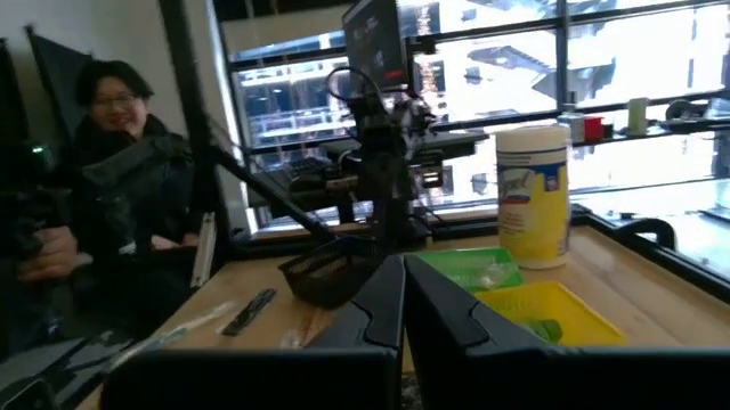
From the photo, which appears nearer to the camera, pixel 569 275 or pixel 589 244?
pixel 569 275

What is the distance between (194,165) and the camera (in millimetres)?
724

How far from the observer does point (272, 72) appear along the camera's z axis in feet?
10.386

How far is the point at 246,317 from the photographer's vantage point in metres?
0.525

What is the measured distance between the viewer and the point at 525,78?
10.651ft

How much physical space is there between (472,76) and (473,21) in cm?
45.4

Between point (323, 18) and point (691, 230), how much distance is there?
3.126 meters

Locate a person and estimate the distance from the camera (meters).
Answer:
(115, 205), 0.766 meters

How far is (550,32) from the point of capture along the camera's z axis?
123.29 inches

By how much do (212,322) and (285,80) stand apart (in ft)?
9.774

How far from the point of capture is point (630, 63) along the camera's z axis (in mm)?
3138

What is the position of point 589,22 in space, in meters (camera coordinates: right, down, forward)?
(1.813, -1.536, 3.082)

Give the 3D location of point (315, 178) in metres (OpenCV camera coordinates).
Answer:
(-0.163, -0.077, 1.060)

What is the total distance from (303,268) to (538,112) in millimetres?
3270

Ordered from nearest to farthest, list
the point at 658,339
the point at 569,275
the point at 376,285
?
the point at 376,285, the point at 658,339, the point at 569,275

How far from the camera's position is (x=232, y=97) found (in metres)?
3.199

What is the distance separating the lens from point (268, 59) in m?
3.134

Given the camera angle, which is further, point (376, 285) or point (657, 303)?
point (657, 303)
